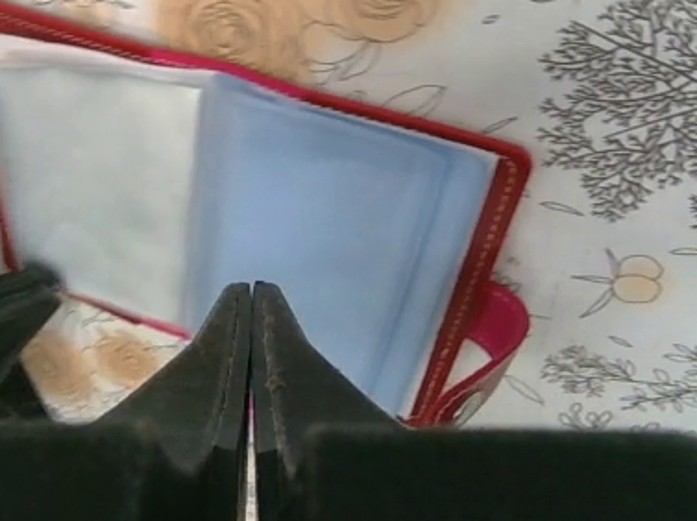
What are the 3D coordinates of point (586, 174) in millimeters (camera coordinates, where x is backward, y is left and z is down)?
(-179, -56, -21)

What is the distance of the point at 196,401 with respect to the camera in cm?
8.5

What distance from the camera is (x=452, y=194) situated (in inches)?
7.51

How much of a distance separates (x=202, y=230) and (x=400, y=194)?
0.064 meters

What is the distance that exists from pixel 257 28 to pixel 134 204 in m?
0.075

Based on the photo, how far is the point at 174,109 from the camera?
7.79 inches

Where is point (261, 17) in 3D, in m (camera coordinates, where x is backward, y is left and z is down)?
(-0.176, 0.022, -0.061)

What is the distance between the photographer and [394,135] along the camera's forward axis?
0.185 m

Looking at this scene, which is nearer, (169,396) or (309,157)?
(169,396)

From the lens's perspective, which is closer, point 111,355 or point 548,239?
point 548,239

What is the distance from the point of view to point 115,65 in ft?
0.636

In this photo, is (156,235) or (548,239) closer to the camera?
(548,239)

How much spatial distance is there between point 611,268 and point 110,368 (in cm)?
18.3

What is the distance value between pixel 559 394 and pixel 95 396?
17.7 cm

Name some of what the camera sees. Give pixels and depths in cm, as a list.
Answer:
- card holder (250, 198): 20.9 cm

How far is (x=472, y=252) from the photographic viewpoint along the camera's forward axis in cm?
19.8

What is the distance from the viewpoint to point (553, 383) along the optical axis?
21.9 centimetres

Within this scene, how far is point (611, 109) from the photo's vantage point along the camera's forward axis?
0.552ft
